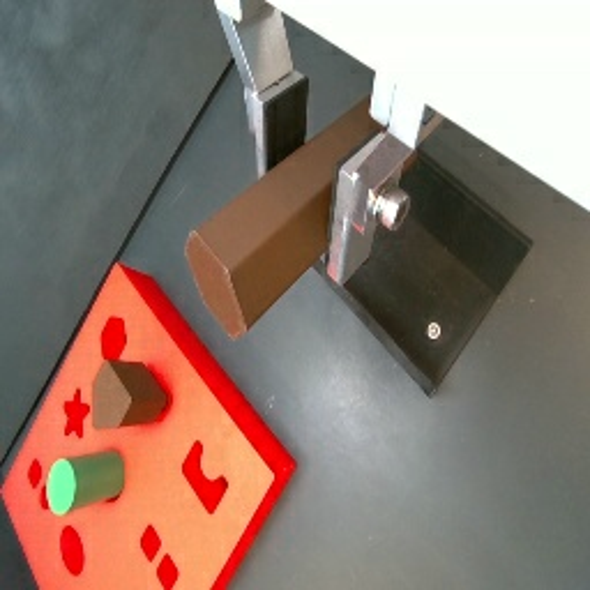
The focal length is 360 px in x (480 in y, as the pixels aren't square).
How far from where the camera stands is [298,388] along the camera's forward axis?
12.96 inches

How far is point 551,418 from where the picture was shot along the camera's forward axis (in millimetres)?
256

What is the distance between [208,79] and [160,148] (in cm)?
7.9

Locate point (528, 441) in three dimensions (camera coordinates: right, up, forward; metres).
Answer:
(0.175, -0.078, 0.259)

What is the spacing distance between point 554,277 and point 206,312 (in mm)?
305

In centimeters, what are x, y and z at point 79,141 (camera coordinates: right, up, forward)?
(-22.3, 12.5, 38.2)

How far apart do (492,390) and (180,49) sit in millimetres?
385

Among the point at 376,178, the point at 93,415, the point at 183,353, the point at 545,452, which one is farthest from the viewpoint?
the point at 183,353

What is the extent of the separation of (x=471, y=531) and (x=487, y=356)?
98mm

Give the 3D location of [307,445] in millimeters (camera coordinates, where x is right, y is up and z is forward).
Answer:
(17, -98, 319)

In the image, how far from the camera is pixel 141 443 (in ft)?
1.07

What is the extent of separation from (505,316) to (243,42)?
9.79 inches

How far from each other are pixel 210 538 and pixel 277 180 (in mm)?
241

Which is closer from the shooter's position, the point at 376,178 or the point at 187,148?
the point at 376,178

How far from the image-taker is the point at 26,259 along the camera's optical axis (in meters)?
0.40

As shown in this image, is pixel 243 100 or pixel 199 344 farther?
pixel 243 100

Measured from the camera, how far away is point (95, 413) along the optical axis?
28.4cm

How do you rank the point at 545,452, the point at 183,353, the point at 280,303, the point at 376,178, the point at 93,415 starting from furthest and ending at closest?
the point at 280,303 > the point at 183,353 > the point at 93,415 > the point at 545,452 > the point at 376,178

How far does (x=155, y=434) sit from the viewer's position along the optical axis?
32.0cm

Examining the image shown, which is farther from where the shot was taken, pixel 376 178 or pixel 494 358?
pixel 494 358

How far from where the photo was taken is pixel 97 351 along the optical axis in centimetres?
35.9

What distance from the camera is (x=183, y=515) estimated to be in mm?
300

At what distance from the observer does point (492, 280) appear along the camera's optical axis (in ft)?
0.89
